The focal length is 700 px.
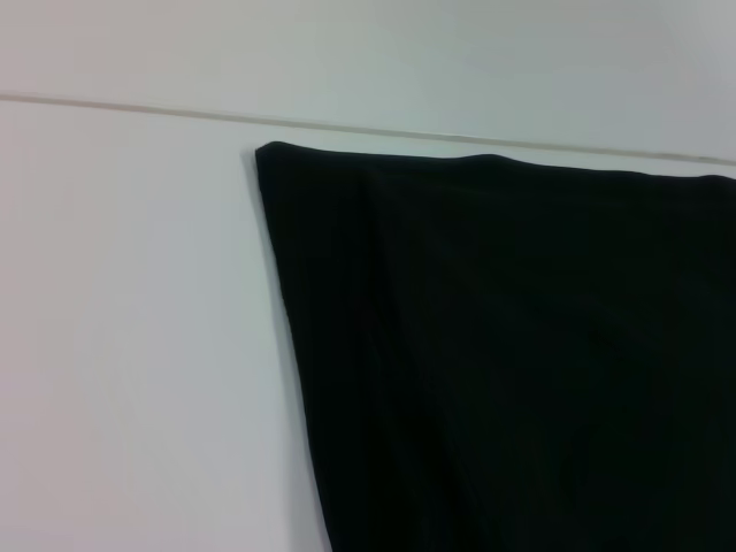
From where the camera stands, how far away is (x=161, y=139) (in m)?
0.299

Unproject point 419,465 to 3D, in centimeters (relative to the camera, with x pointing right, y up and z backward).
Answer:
(2.0, -6.2, -23.6)

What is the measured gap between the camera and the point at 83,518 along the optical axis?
19.7 centimetres

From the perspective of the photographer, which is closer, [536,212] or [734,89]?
[536,212]

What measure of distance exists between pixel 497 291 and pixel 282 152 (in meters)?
0.112

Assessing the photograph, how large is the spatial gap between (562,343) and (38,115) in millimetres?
236

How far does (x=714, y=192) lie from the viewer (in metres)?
0.410

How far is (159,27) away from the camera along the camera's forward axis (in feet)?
1.117

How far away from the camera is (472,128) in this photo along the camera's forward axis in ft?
1.228

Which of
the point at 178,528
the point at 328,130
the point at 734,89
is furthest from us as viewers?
the point at 734,89

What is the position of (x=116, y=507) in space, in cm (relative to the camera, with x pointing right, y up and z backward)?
(-6.9, -6.5, -20.1)

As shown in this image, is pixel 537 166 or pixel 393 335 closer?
pixel 393 335

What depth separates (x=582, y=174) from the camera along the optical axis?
380 millimetres

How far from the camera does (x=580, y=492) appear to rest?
0.254 m

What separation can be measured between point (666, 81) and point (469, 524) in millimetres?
376

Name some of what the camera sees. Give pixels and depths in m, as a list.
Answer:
- shirt (518, 368): 0.277 m

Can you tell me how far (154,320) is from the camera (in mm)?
244

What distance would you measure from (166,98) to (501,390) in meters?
0.191
